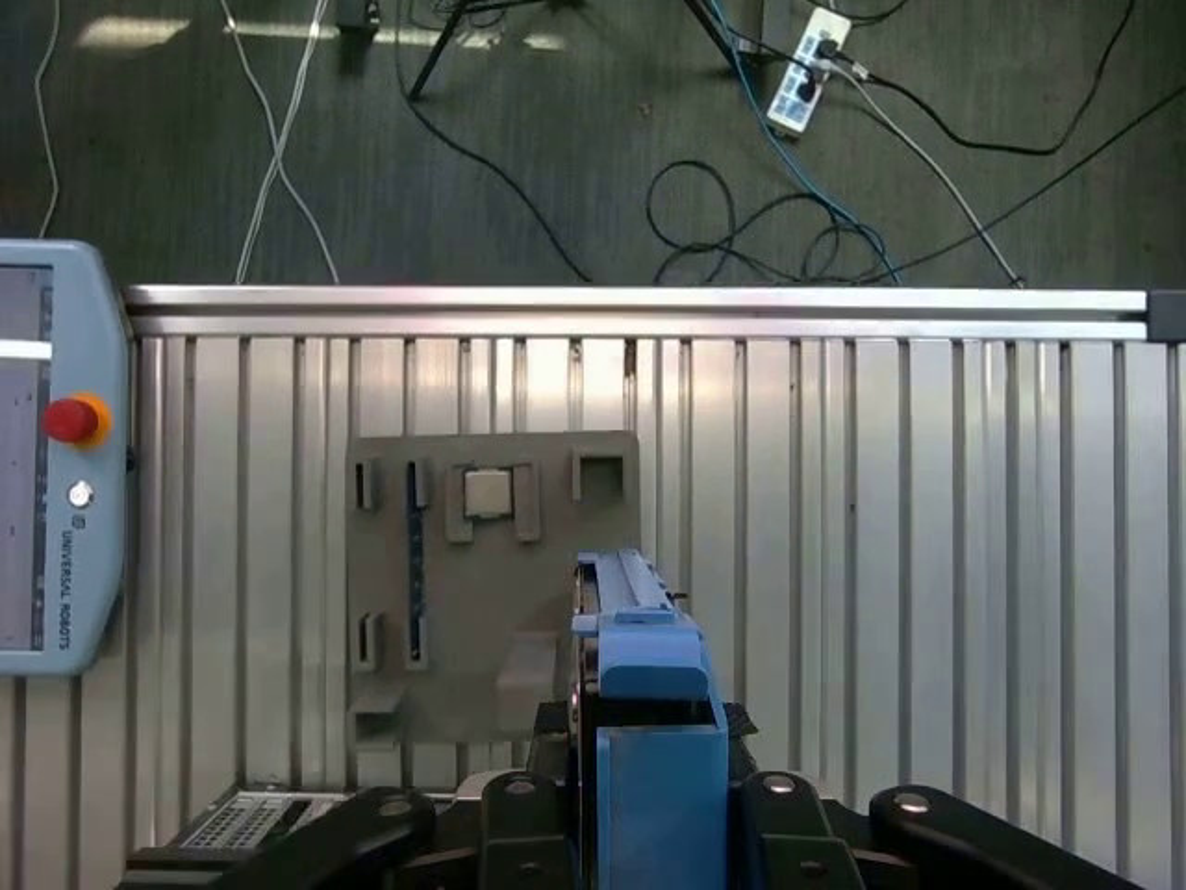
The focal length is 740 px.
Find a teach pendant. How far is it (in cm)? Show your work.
Pixel: (47, 457)
Edges: (65, 241), (65, 675)
Size in the image = 675 - 241 = 434 px
Physical size ~ 29.4 cm
Depth = focal length * physical size / size in the image = 740 * 29.4 / 434 = 50.1 cm
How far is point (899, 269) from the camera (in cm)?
139.0
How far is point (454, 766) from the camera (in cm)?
52.6
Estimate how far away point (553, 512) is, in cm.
52.0
